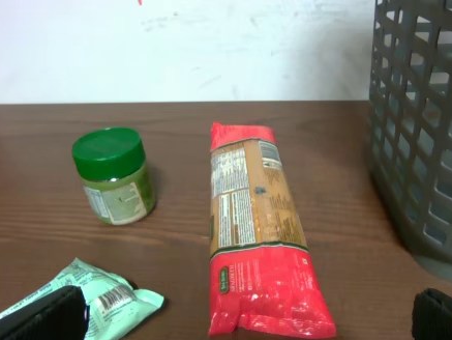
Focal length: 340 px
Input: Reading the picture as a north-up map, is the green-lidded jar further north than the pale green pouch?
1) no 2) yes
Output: 2
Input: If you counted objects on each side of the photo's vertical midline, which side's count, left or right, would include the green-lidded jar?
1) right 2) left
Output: 2
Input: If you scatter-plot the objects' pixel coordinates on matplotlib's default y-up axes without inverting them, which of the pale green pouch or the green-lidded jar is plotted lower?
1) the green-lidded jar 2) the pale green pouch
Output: 1
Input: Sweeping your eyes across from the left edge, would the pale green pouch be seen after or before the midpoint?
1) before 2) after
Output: 1
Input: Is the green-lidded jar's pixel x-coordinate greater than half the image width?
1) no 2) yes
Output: 1
